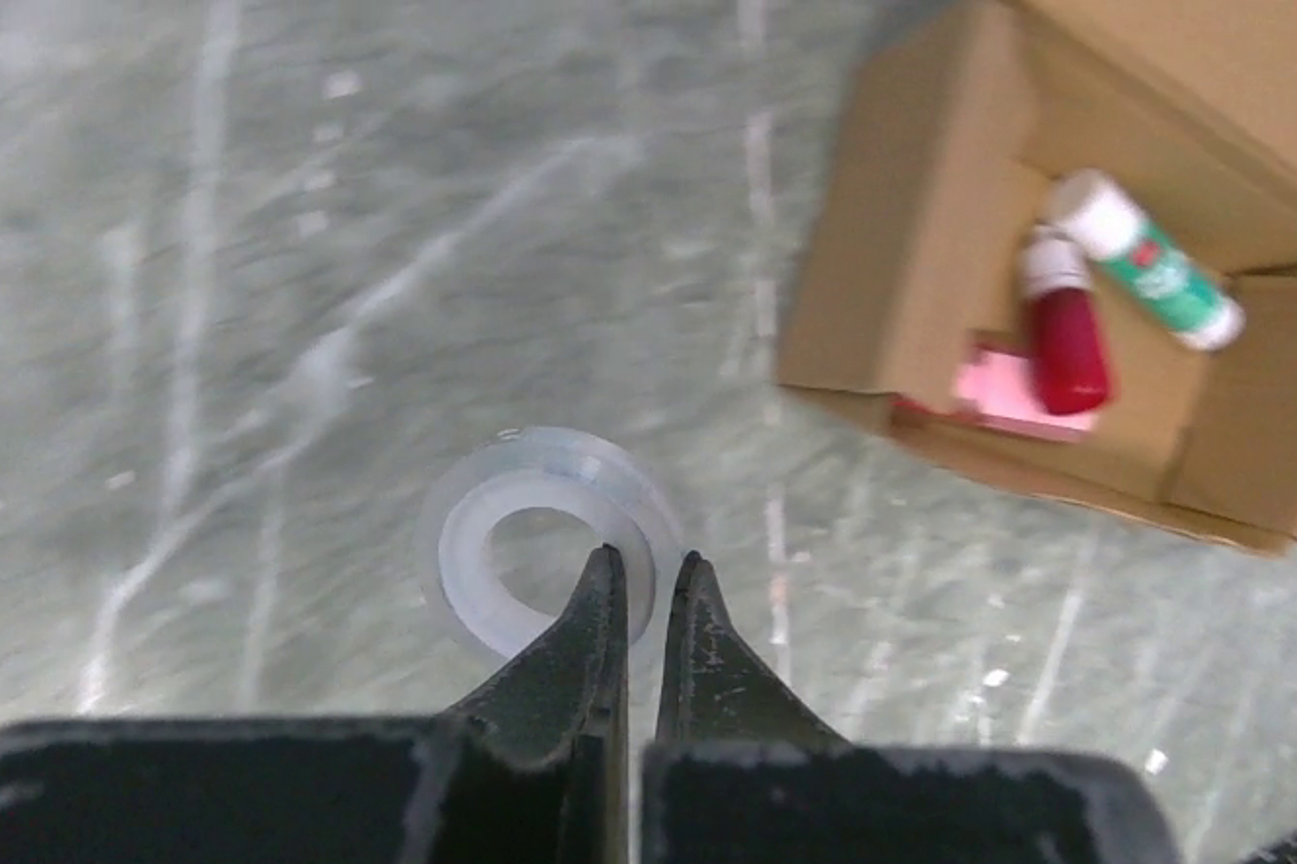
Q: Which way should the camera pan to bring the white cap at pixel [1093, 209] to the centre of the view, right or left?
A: right
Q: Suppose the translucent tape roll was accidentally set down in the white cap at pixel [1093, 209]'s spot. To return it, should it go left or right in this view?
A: left
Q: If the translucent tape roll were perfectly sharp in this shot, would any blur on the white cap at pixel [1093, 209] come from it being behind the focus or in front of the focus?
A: behind the focus
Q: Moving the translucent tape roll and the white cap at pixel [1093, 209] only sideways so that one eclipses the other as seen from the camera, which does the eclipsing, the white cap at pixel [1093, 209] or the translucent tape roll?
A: the translucent tape roll
